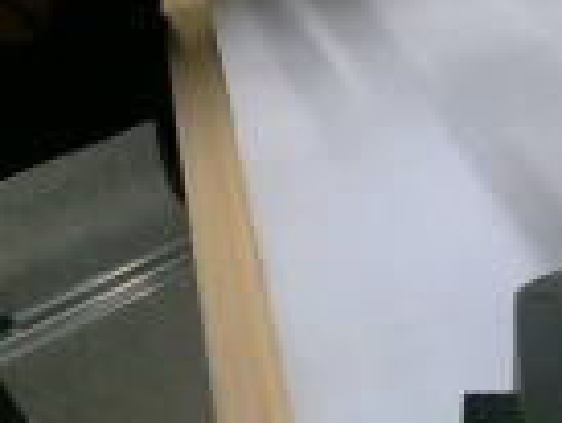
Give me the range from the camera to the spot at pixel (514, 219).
approx. 22.3 cm

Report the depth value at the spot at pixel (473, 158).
approx. 24.9 cm

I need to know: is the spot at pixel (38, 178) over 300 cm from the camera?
no

